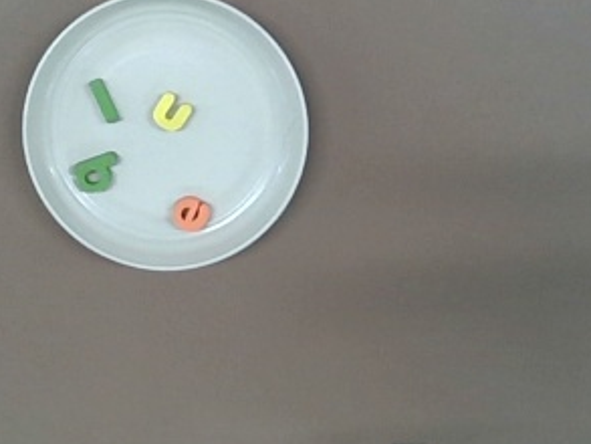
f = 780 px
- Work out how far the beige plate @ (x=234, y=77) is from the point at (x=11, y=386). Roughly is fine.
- 30 centimeters
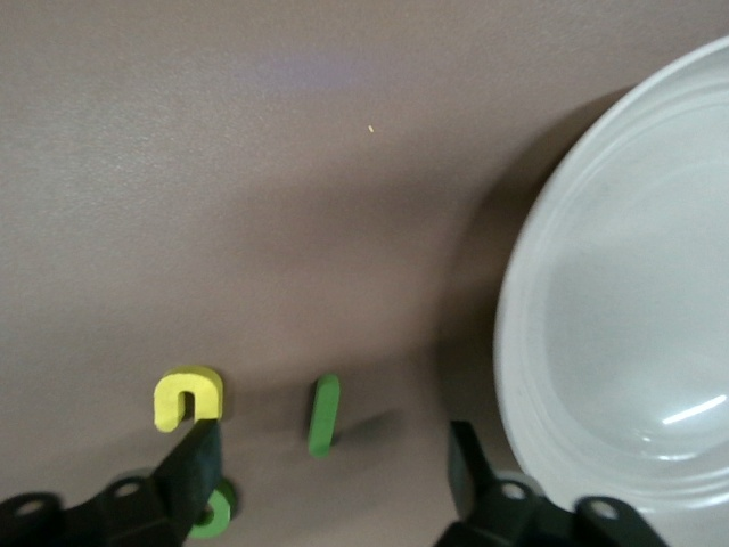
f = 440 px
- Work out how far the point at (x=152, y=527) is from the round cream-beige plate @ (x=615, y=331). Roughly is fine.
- 17 centimeters
